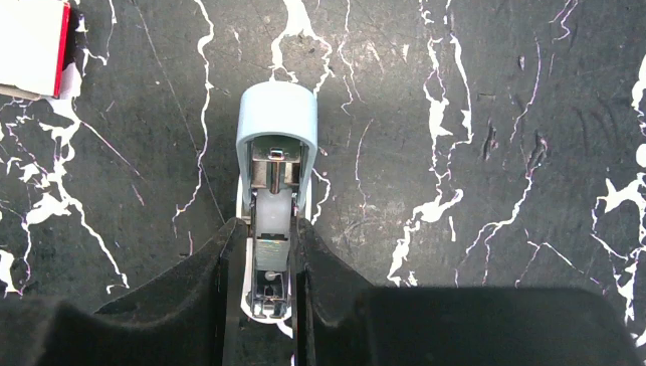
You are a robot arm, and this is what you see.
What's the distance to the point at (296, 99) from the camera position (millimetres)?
I'd estimate 114 mm.

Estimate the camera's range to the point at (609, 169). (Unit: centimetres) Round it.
Roughly 19 cm from the viewpoint.

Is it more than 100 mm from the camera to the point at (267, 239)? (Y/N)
Y

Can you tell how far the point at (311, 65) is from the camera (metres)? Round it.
I'd say 0.17 m.

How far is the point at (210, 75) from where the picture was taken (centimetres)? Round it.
Roughly 17 cm.

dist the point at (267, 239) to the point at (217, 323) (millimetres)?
Around 66 mm.

